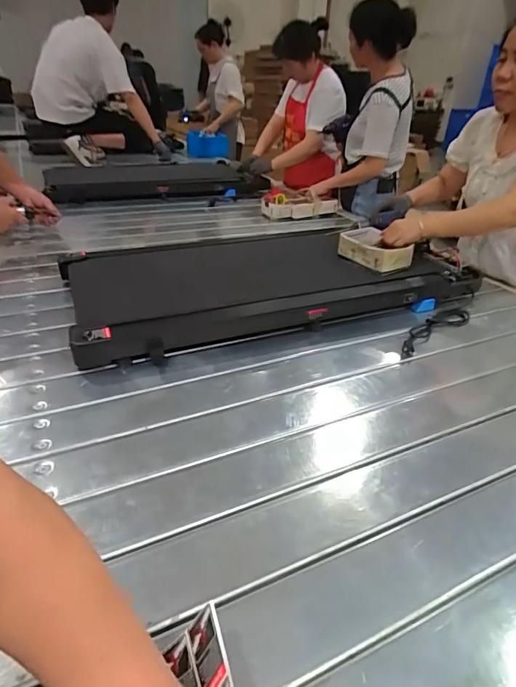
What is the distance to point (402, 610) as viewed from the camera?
476mm

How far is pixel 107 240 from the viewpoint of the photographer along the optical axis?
1623 millimetres

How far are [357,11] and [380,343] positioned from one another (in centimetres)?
164.7

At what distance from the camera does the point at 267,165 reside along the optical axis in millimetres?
2395

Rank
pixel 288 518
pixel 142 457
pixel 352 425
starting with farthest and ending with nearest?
pixel 352 425 → pixel 142 457 → pixel 288 518

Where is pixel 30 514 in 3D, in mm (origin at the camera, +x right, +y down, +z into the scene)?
(-130, 98, 247)

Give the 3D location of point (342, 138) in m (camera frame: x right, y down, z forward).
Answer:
(0.430, -1.043, 2.197)

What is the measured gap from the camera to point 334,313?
105.9cm

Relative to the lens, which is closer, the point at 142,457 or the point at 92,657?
the point at 92,657

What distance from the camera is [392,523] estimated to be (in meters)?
0.57

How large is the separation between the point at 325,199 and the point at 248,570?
1884 millimetres

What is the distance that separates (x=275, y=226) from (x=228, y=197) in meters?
0.49

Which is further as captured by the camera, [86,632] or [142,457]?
[142,457]

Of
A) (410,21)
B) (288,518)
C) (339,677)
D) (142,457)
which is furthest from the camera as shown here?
(410,21)

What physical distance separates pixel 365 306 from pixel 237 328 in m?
0.36

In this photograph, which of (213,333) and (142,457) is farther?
(213,333)

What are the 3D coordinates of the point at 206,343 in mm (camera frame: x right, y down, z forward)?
(-109, -1, 909)

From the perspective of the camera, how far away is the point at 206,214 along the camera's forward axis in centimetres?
202.5

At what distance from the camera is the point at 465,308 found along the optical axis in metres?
1.22

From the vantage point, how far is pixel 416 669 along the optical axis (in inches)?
16.77

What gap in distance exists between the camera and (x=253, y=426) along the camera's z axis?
733mm

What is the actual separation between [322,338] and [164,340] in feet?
1.18

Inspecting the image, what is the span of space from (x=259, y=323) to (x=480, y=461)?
1.606 ft
